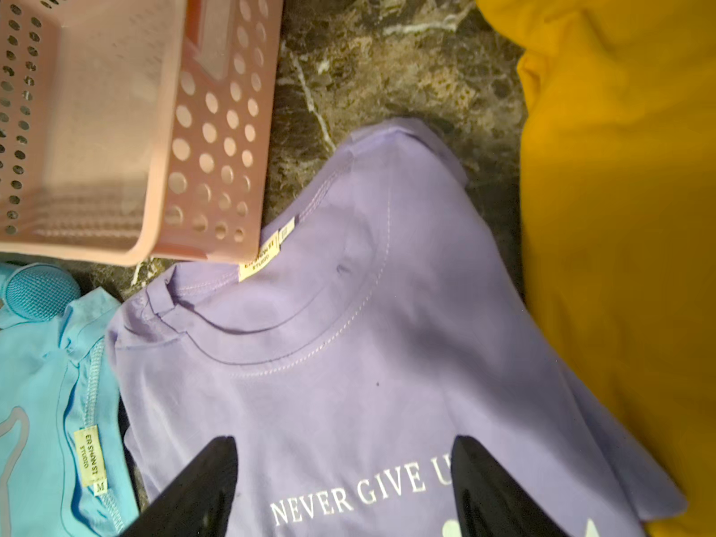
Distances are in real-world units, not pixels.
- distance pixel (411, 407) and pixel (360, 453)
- roughly 3.8 cm
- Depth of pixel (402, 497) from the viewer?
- roughly 14.6 cm
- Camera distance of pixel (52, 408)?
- roughly 25.0 cm
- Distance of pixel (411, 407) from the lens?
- roughly 14.2 cm
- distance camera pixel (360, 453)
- roughly 15.4 cm
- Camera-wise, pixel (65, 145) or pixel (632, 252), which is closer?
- pixel (632, 252)
